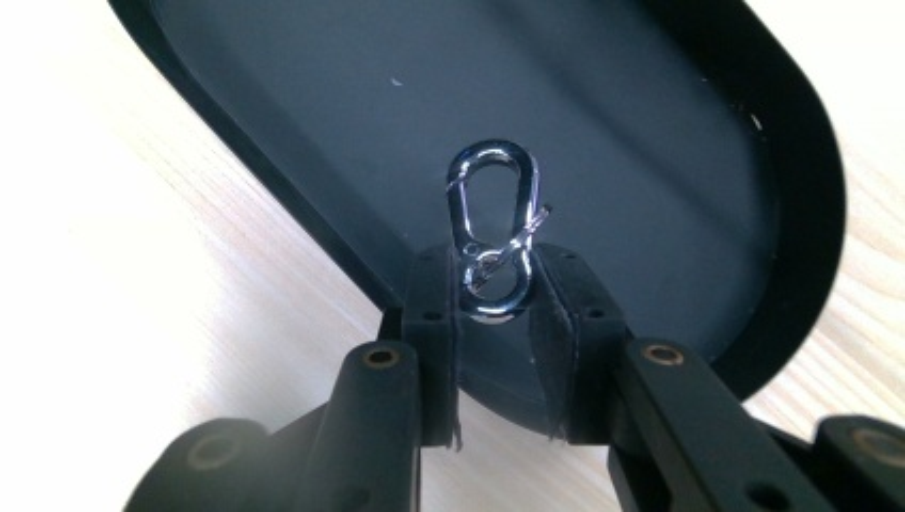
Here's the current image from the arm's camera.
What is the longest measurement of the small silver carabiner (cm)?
4.2 cm
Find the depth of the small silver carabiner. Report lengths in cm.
10.4 cm
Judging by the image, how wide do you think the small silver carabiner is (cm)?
1.9 cm
